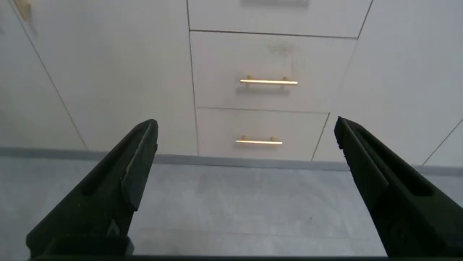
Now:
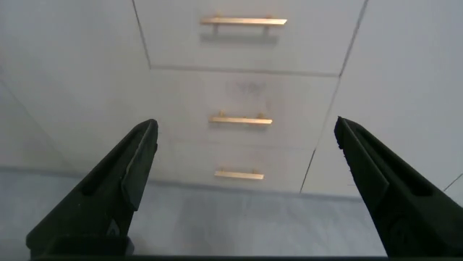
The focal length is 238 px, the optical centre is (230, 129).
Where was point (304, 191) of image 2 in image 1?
[315, 158]
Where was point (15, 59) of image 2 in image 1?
[63, 21]
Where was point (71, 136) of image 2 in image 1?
[98, 107]
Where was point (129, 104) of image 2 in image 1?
[165, 68]
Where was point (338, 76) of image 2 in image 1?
[356, 38]
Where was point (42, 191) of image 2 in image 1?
[58, 171]
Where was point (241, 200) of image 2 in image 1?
[258, 169]
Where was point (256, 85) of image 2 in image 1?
[285, 47]
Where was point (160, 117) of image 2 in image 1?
[192, 83]
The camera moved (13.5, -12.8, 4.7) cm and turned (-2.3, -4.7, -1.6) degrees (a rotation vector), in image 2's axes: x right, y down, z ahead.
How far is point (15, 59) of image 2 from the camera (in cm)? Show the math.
Same point in image 1: (63, 21)
Lens distortion: small
Corrected for the turn = (63, 21) rotated by (2.3, 4.7, 1.6) degrees = (91, 11)
Shift in x = 91 - 15 = 76 px
Pixels from centre = 91 - 230 = -139 px
Depth = (focal length * move right - pixels from centre * move ahead) / shift = (238 * 13.5 - (-139) * 4.7) / 76 = (3213 - (-653.3)) / 76 = 3866.3 / 76 = 50.9 cm
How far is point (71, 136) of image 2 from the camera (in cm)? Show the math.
Same point in image 1: (98, 107)
Lens distortion: small
Corrected for the turn = (98, 107) rotated by (2.3, 4.7, 1.6) degrees = (123, 95)
Shift in x = 123 - 71 = 52 px
Pixels from centre = 123 - 230 = -107 px
Depth = (focal length * move right - pixels from centre * move ahead) / shift = (238 * 13.5 - (-107) * 4.7) / 52 = (3213 - (-502.9)) / 52 = 3715.9 / 52 = 71.5 cm
